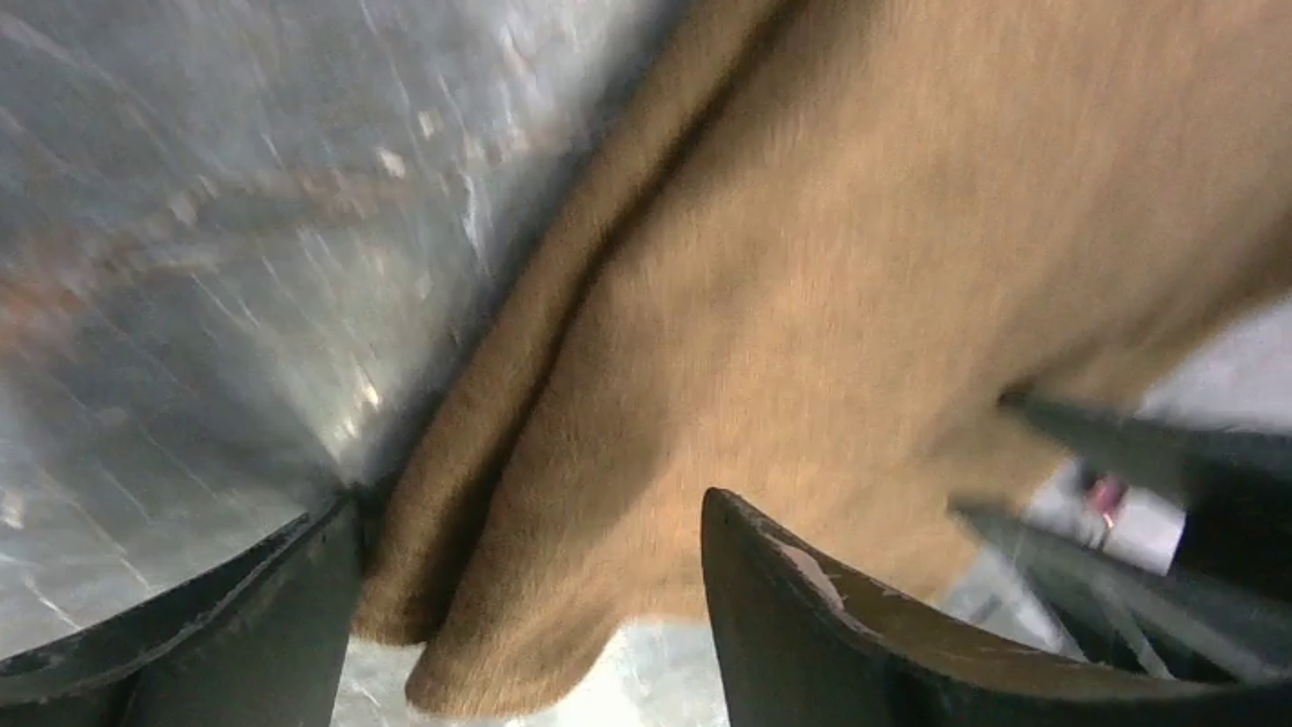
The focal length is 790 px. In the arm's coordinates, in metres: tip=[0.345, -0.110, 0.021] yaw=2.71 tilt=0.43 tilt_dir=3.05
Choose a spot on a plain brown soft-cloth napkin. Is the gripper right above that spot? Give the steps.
Plain brown soft-cloth napkin: pixel (931, 197)
Where the gripper would land: (523, 502)
Offset right in the picture ≈ 0.090 m
Offset up in the picture ≈ 0.041 m
Picture right, in the arm's axes = (cos(yaw), sin(yaw)) = (cos(2.71), sin(2.71)) = (-0.908, 0.418)
Picture up, in the arm's axes = (-sin(yaw), cos(yaw)) = (-0.418, -0.908)
Move = offset right × picture right + offset up × picture up = 0.090 × (-0.908, 0.418) + 0.041 × (-0.418, -0.908) = (-0.099, 0.000) m
New position = tip + move = (0.345, -0.110) + (-0.099, 0.000) = (0.246, -0.110) m
Distance to move = √((-0.099)² + 0.000²) = 0.099 m
Lined up (within 0.02 m)? 0.099 ≥ 0.02, so no
